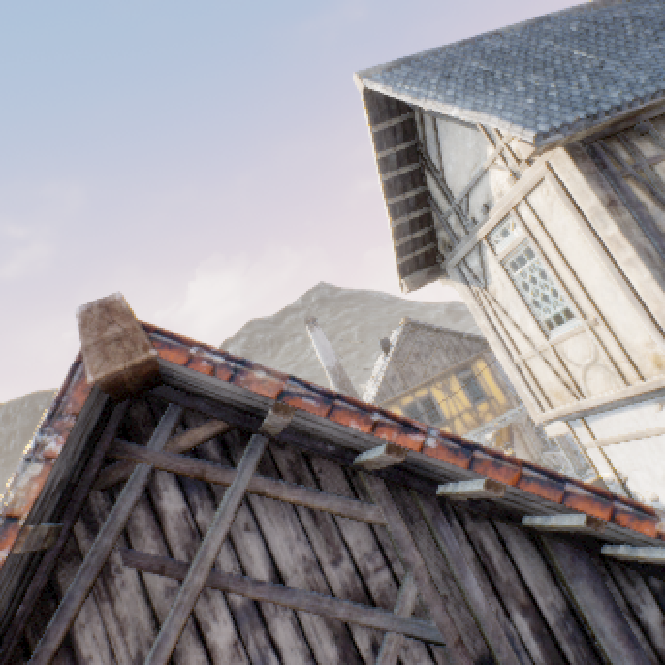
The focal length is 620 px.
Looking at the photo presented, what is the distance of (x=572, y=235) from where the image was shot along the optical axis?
7854 millimetres

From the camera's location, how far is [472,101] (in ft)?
26.1

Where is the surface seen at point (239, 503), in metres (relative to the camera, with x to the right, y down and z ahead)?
(-0.46, 0.80, 3.16)

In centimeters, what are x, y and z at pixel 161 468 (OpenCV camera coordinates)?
(-84, 64, 313)

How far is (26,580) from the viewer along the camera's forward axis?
9.17ft

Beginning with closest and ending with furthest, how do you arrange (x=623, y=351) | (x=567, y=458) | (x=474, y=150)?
(x=623, y=351) < (x=474, y=150) < (x=567, y=458)

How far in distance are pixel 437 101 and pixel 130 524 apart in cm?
686

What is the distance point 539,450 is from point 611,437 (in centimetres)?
2080

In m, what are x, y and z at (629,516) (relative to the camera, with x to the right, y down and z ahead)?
(1.27, 0.76, 2.84)

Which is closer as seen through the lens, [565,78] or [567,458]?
[565,78]

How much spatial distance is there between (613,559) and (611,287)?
4.98m

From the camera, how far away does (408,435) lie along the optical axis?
108 inches

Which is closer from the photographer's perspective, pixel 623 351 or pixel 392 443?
pixel 392 443

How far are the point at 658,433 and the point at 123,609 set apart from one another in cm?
745

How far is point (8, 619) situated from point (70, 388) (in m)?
1.04

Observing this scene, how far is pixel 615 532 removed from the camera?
3.02 meters

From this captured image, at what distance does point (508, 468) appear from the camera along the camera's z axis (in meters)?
2.79

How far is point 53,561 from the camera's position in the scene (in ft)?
9.63

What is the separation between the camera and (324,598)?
3137mm

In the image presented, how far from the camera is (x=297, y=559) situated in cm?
318

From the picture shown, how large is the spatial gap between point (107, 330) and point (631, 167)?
683 centimetres

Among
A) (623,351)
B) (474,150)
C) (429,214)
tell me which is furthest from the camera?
(429,214)
